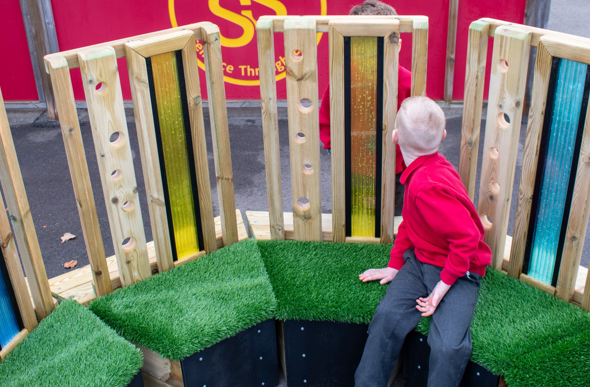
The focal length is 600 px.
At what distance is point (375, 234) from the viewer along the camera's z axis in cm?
339

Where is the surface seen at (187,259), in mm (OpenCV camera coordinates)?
(-597, 368, 3325)

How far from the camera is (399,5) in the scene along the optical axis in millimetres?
5903

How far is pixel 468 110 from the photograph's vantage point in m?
2.92

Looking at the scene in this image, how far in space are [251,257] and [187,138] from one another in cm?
73

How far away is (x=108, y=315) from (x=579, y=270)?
241cm

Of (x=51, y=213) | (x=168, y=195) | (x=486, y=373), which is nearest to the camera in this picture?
(x=486, y=373)

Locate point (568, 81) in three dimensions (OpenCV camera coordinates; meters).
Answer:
(1.16, -0.48, 2.54)

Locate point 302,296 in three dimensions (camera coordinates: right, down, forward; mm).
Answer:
(37, 512, 2964)

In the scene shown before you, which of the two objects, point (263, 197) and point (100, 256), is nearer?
point (100, 256)

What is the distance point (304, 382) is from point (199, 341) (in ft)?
2.35

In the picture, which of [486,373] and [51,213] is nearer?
[486,373]

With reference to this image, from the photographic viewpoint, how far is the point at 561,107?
2604 mm

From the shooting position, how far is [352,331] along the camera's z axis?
2.95 metres

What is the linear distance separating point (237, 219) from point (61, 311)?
1.20m

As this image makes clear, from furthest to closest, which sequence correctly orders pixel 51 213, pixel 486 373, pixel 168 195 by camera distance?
pixel 51 213
pixel 168 195
pixel 486 373

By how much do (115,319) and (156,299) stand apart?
0.22m

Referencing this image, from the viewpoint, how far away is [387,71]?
2916mm

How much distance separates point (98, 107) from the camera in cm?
270

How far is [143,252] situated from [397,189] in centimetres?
151

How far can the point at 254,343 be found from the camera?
2981 millimetres

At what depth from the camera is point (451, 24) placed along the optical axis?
19.2ft
